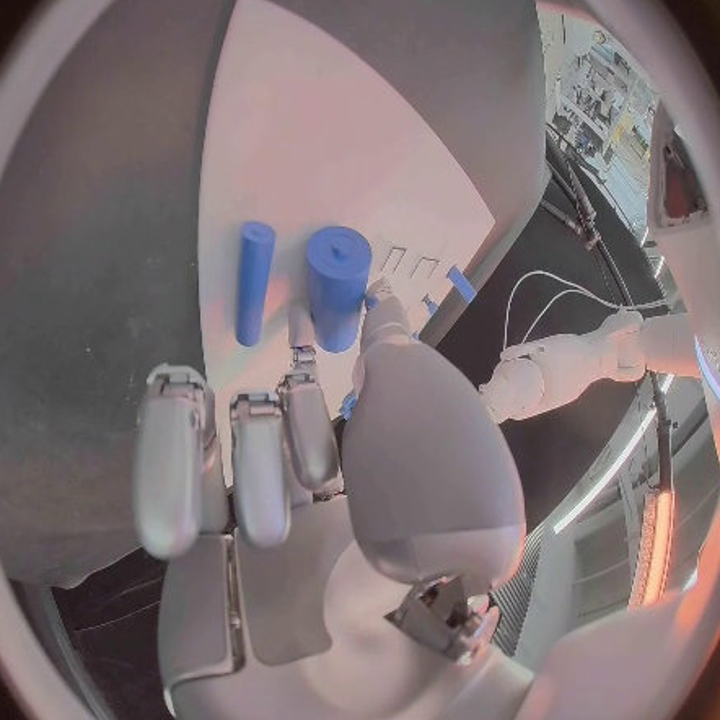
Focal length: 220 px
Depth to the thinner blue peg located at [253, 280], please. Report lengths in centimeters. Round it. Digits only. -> 8
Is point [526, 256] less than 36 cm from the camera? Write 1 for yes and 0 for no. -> 0
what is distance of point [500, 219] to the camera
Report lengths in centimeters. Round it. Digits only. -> 31
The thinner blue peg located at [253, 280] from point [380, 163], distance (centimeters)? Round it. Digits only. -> 8
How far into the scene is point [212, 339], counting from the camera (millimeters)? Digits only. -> 102
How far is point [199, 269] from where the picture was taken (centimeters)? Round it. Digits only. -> 7
